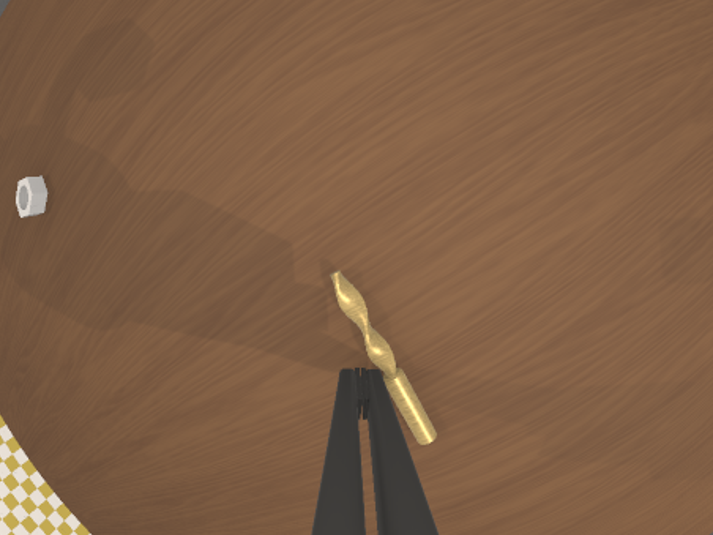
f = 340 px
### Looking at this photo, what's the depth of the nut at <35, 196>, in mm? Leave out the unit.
146

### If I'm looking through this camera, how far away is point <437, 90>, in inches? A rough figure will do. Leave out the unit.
5

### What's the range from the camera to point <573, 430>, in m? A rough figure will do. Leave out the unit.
0.13

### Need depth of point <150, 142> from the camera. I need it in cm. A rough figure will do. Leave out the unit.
14

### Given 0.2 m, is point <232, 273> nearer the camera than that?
Yes

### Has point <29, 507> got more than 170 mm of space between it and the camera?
Yes

